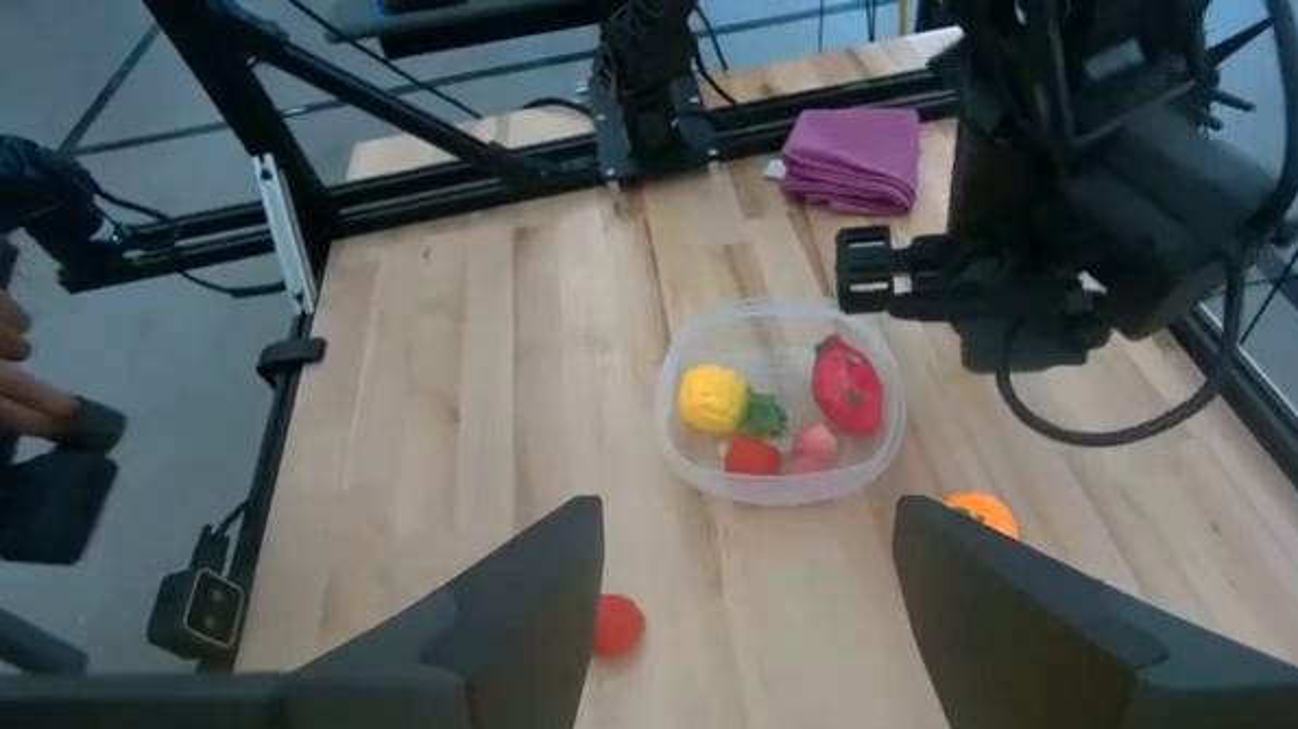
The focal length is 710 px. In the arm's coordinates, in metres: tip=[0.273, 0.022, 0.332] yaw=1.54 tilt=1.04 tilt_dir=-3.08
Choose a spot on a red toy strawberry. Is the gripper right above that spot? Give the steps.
Red toy strawberry: at (845, 383)
Where the gripper would land: below the picture
Gap right in the picture ~ 0.055 m
Gap up in the picture ~ 0.270 m
Picture right, in the arm's axes = (cos(yaw), sin(yaw)) = (cos(1.54), sin(1.54)) = (0.031, 1.000)
Picture up, in the arm's axes = (-sin(yaw), cos(yaw)) = (-1.000, 0.031)
Move = gap right * picture right + gap up * picture up = 0.055 * (0.031, 1.000) + 0.270 * (-1.000, 0.031) = (-0.268, 0.063) m
Target = tip + move = (0.273, 0.022) + (-0.268, 0.063) = (0.005, 0.085) m
Distance to move = sqrt((-0.268)**2 + 0.063**2) = 0.275 m
Lined up (within 0.02 m)? 0.275 >= 0.02, so no
